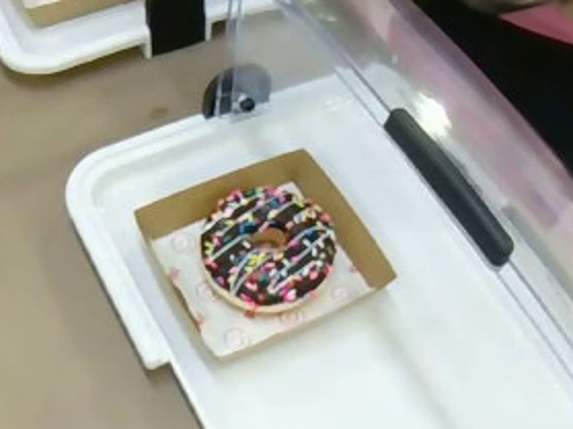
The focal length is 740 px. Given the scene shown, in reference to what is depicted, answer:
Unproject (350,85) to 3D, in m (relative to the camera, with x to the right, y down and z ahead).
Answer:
(0.037, -0.074, 0.421)

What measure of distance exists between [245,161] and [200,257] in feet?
0.329

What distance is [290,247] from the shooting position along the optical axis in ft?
1.653

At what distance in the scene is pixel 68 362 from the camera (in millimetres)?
479

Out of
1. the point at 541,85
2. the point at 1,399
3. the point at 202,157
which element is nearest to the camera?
the point at 1,399

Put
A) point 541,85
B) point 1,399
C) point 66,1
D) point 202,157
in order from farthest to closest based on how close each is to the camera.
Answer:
point 541,85 → point 66,1 → point 202,157 → point 1,399

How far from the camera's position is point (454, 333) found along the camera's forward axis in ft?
1.703

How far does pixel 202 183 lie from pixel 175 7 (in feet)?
0.619

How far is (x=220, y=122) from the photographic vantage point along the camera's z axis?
22.74 inches

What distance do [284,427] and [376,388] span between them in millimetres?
70

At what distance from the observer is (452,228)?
1.871ft

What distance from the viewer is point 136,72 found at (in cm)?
64.2

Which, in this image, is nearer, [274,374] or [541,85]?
[274,374]

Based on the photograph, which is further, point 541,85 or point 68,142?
point 541,85

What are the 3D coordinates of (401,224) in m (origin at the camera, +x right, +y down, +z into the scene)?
(0.088, 0.007, 0.568)

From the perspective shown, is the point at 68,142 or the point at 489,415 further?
the point at 68,142

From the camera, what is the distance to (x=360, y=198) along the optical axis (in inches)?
22.66

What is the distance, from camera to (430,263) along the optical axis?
550mm

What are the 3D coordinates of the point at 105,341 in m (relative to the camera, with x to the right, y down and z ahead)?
(-0.123, 0.086, 0.491)

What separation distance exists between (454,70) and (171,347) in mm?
246

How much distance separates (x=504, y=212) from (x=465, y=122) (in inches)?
2.40

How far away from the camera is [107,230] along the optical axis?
0.509m

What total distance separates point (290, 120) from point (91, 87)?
176 millimetres
